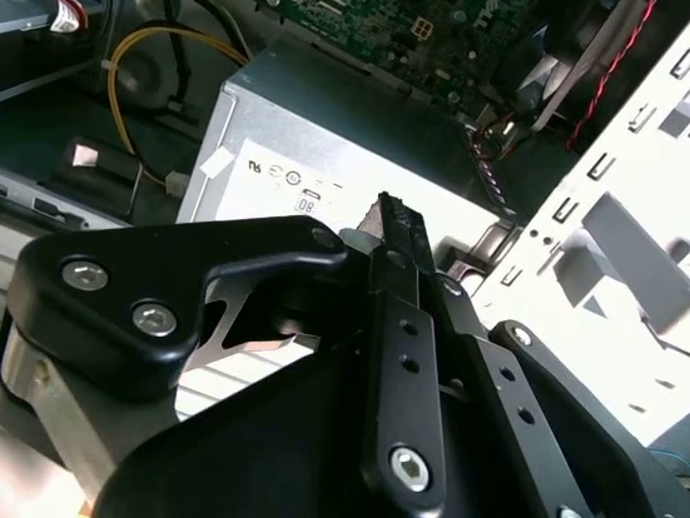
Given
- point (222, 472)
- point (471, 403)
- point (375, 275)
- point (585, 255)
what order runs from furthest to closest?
1. point (585, 255)
2. point (375, 275)
3. point (471, 403)
4. point (222, 472)

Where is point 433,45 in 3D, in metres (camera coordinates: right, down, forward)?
(0.057, -0.136, 0.314)

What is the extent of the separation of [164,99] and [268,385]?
32.4 cm

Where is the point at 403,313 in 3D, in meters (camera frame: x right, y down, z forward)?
(0.012, 0.011, 0.098)

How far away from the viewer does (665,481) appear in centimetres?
8.6

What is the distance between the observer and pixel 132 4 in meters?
0.318

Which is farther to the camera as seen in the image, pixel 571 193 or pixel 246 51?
pixel 246 51

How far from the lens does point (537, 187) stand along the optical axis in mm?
219

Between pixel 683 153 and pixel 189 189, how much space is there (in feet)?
1.125

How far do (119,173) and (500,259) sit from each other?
17.6 centimetres

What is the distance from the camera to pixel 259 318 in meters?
0.112

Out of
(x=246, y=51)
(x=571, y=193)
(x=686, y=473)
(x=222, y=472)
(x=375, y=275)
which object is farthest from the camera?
(x=686, y=473)

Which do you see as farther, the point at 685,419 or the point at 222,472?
the point at 685,419

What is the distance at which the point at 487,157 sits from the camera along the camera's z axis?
0.286m

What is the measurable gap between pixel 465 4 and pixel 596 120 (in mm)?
152

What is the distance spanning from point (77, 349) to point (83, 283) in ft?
0.033

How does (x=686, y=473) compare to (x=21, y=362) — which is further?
(x=686, y=473)

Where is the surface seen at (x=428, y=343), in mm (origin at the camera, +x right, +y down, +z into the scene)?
(16, 16, 93)

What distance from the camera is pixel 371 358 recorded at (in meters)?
0.083

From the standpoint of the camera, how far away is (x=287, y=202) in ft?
0.732

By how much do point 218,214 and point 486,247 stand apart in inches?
4.88

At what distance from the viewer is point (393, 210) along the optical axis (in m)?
0.154

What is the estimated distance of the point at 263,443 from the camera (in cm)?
6.8
